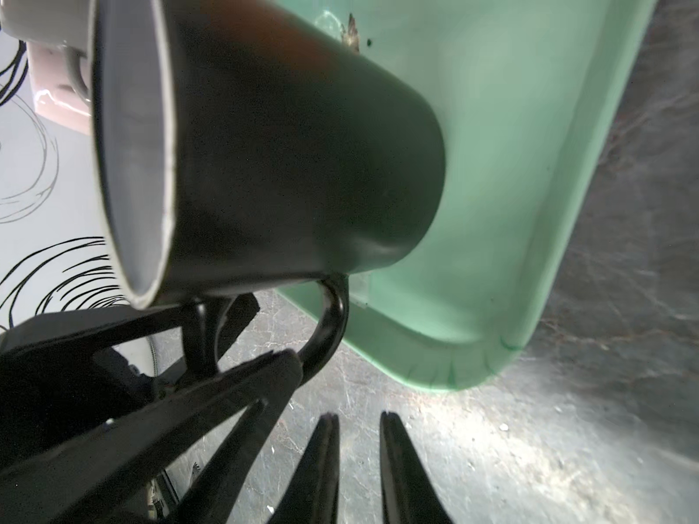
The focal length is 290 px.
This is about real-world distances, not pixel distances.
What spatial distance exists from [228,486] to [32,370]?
7.7cm

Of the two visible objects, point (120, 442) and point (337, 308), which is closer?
point (120, 442)

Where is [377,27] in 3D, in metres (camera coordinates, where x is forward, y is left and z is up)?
(0.132, -0.013, 0.099)

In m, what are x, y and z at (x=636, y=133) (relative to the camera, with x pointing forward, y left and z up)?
(0.080, -0.081, 0.034)

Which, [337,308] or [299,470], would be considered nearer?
[299,470]

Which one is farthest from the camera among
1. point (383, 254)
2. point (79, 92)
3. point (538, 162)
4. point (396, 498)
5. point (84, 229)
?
point (84, 229)

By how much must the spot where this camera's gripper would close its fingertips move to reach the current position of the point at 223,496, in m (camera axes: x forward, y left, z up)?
(-0.006, 0.042, -0.015)

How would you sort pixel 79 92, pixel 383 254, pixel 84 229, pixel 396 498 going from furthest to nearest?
pixel 84 229
pixel 79 92
pixel 383 254
pixel 396 498

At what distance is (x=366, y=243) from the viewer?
101mm

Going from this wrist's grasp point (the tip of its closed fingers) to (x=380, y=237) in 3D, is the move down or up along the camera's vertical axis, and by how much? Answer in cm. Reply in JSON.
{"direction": "up", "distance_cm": 5.9}

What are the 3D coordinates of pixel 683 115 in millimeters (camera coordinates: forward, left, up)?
(73, -87, 36)

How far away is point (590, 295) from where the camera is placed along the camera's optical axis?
90mm

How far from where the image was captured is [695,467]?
3.04 inches

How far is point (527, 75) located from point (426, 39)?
45 mm

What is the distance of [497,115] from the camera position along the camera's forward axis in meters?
0.101

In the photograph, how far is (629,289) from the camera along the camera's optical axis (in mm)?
84

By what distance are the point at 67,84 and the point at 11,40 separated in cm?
39.2

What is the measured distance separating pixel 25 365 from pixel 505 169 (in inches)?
6.83

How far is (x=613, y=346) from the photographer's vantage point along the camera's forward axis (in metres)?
0.087

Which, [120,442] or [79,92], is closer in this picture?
[120,442]

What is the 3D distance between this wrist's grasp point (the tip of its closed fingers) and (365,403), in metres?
0.072

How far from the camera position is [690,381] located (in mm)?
77

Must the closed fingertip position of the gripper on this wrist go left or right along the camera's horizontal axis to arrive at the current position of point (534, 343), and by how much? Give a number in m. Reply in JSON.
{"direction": "right", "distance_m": 0.062}

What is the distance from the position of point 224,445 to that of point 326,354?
0.143 ft

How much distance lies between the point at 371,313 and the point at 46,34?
260 millimetres

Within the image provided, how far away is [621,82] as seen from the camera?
0.067 metres

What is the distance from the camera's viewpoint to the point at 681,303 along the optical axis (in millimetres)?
77
